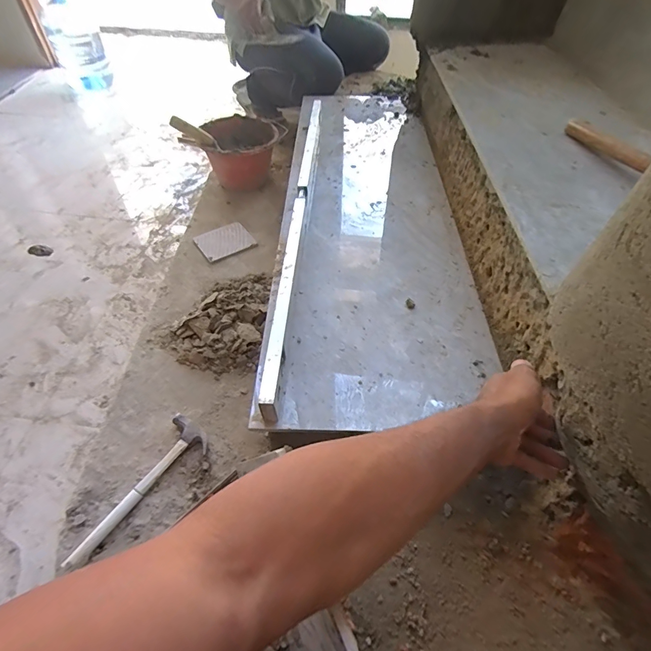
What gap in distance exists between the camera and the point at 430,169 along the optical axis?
0.961m

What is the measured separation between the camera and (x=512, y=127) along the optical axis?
2.378ft

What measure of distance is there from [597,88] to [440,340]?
0.718 metres

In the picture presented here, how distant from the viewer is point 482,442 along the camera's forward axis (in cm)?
34.1

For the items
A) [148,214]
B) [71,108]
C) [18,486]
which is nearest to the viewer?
[18,486]

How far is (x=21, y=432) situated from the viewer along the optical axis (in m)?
0.899

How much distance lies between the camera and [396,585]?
1.497ft

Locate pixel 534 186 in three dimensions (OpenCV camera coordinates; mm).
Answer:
(323, -215, 601)

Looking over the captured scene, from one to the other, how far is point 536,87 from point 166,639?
110.7cm

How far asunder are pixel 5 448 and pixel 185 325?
0.488 metres

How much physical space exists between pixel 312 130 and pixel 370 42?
79.2cm

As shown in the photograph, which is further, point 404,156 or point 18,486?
point 404,156

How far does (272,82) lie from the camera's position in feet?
4.756

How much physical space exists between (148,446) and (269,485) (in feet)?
1.854

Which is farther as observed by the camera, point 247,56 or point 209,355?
point 247,56

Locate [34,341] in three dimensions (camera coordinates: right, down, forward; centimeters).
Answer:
(-79.5, 4.3, 106.3)

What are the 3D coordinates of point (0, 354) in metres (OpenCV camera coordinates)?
(-0.859, 0.077, 1.029)

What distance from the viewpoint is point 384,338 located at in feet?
2.042

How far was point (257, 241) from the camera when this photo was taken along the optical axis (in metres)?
1.123

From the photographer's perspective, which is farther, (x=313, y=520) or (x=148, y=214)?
(x=148, y=214)

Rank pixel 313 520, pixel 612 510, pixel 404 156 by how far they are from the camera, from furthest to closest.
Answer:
pixel 404 156 → pixel 612 510 → pixel 313 520

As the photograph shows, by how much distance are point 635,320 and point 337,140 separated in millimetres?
943

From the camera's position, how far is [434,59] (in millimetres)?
1022
